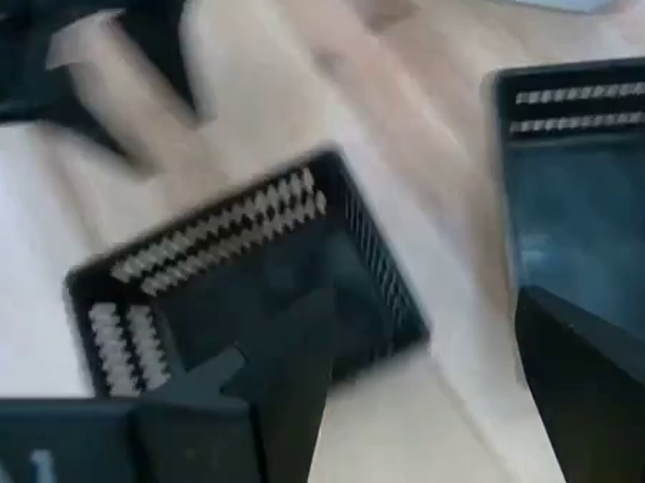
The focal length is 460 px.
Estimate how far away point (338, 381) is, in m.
0.257
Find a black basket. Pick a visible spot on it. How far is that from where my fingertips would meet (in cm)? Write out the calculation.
Where the fingertips would meet: pixel (425, 306), depth ≈ 10.9 cm
Black basket: pixel (169, 297), depth ≈ 28.3 cm
Forward = object depth - fingertip depth = 28.3 - 10.9 = 17.4 cm
Right of the fingertips ≈ -14.0 cm
Down from the fingertips ≈ 2.5 cm
Total distance = sqrt(forward^2 + right^2 + down^2) = sqrt(17.4^2 + (-14.0)^2 + 2.5^2) = 22.5 cm
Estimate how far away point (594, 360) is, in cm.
7.3
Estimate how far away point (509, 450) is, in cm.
24.0
